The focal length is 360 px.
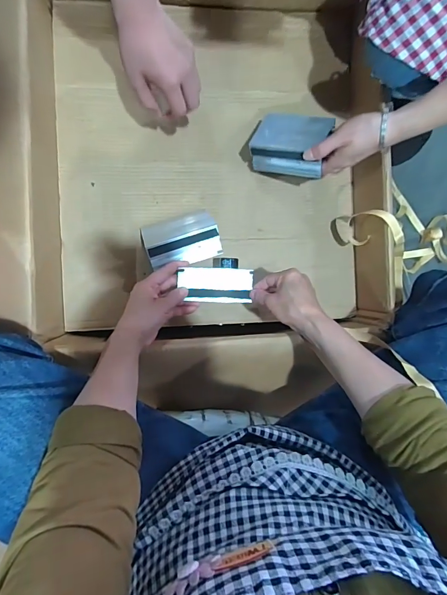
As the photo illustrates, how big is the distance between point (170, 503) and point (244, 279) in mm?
315

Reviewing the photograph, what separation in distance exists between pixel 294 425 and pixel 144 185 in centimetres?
43.6

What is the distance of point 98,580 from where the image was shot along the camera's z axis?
0.246 m

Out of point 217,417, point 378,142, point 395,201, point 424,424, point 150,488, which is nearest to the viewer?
point 424,424

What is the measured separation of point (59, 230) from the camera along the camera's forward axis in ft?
1.860

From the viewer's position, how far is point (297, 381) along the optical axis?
60.5 cm

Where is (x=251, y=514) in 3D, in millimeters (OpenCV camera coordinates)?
(24, 189, 320)

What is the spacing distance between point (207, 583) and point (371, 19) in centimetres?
60.3

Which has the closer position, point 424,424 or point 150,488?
point 424,424

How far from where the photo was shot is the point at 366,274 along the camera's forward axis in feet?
1.994

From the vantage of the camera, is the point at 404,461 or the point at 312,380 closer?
the point at 404,461

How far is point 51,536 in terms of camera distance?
0.254 metres

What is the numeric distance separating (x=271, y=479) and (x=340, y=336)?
0.176 meters

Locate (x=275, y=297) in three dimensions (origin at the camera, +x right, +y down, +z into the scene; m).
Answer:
(0.070, -0.001, 0.483)

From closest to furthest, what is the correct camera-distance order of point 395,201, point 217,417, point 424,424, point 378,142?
point 424,424 → point 378,142 → point 217,417 → point 395,201

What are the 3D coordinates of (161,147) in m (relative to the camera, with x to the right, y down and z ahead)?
(-0.103, -0.251, 0.587)

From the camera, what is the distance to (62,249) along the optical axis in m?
0.572

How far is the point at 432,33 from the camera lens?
0.419 metres

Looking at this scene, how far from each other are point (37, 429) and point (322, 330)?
328 millimetres

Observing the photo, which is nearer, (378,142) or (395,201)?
(378,142)

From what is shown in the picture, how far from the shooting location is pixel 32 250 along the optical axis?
0.482 metres

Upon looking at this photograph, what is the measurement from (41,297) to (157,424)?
242mm

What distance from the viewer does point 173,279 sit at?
542mm
